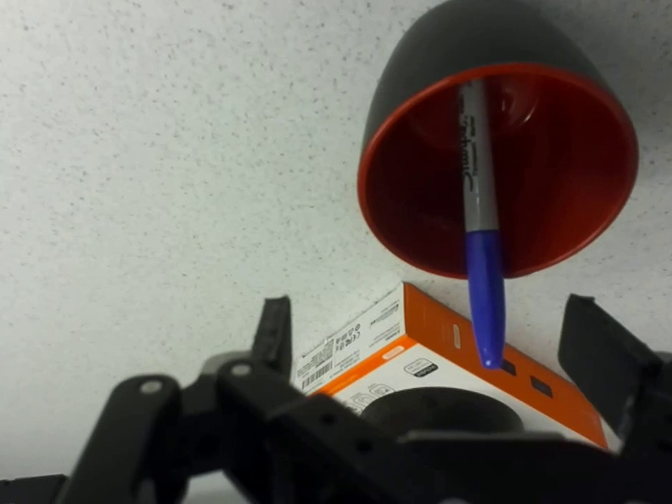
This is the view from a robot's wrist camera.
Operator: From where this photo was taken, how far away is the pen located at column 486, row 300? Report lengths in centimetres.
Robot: Approximately 18.7 centimeters.
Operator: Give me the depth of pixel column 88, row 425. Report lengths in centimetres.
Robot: Approximately 55.6 centimeters.
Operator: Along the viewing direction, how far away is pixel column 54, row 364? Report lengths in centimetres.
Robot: Approximately 46.7 centimeters.
